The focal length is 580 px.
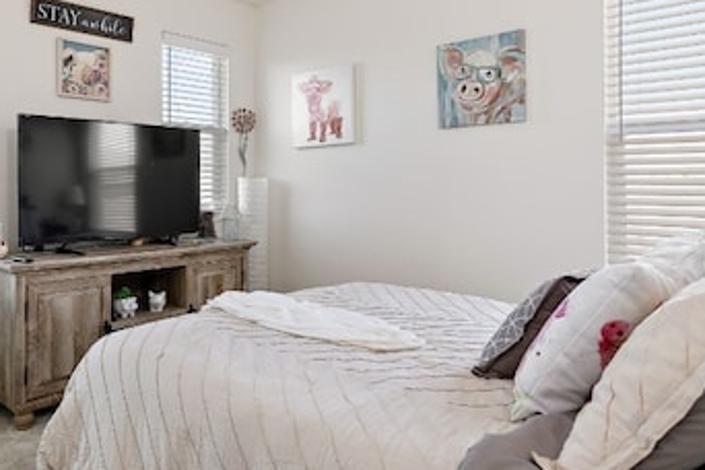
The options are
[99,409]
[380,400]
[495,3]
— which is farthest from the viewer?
[495,3]

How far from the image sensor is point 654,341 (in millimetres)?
1147

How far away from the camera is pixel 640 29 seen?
119 inches

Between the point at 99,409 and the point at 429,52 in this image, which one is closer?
the point at 99,409

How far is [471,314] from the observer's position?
2.36 metres

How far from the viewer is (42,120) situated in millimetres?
2938

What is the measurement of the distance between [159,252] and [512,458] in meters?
2.59

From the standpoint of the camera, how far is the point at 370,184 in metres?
3.93

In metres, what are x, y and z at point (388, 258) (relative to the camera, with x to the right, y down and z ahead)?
(0.20, 0.14, 3.89)

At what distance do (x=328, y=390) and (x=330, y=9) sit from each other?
3.23m

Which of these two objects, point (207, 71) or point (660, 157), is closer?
point (660, 157)

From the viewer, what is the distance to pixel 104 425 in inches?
68.9

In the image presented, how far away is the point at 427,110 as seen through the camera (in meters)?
3.65

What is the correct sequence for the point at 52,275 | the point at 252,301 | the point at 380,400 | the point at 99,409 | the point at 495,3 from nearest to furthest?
the point at 380,400, the point at 99,409, the point at 252,301, the point at 52,275, the point at 495,3

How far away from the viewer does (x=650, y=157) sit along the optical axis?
304 centimetres

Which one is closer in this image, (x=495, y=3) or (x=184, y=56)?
(x=495, y=3)

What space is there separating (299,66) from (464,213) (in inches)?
65.1

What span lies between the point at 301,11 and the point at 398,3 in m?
0.85

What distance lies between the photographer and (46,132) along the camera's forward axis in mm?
2966

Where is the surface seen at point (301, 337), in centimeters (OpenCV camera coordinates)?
(-18, 32, 190)

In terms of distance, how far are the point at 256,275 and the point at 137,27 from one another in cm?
196

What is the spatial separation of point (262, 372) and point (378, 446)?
414mm

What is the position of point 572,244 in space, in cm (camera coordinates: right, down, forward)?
(108, 3, 323)
